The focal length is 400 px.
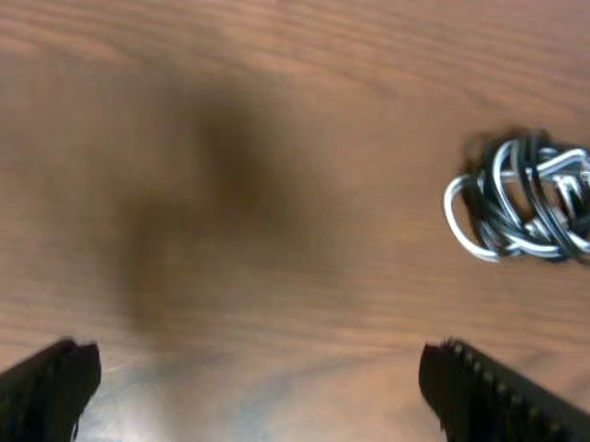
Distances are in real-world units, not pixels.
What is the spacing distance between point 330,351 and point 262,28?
0.222m

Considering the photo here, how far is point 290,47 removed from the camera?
282 millimetres

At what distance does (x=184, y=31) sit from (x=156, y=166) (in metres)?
0.099

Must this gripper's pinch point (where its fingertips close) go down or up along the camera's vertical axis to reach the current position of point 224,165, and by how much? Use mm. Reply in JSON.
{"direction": "up", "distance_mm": 69}

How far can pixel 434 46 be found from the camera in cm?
31.5

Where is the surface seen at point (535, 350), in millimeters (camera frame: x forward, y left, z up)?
(280, -161, -87)

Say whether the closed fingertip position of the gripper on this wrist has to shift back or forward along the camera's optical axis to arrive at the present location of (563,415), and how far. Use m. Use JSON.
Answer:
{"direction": "back", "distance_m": 0.030}

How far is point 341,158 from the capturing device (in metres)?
0.273

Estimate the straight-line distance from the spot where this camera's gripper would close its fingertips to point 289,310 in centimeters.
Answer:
14.9

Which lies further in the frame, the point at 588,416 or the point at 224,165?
the point at 224,165

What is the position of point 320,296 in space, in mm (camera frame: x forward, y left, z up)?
(249, -15, -47)

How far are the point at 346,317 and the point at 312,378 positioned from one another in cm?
4.2

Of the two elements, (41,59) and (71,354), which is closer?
(71,354)

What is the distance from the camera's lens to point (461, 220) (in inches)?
11.31

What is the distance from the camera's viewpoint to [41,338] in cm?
20.4

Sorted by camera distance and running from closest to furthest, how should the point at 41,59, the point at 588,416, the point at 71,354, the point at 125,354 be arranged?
the point at 588,416 < the point at 71,354 < the point at 125,354 < the point at 41,59

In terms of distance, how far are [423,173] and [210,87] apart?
0.158 meters

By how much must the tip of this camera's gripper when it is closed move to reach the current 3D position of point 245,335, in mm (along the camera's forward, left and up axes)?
(138, 21, -33)

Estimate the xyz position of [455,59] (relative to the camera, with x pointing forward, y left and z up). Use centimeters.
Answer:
(31.7, -12.3, 12.5)

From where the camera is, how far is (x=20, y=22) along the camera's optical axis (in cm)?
23.6

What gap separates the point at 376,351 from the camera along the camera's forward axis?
25.1cm

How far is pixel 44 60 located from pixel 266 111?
0.467 ft

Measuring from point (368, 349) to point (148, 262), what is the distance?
5.65 inches

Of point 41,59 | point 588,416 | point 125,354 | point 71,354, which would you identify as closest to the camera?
point 588,416

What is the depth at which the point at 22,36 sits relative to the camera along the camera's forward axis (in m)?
0.235

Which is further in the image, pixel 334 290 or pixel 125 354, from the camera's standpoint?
pixel 334 290

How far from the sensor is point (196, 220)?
0.239 m
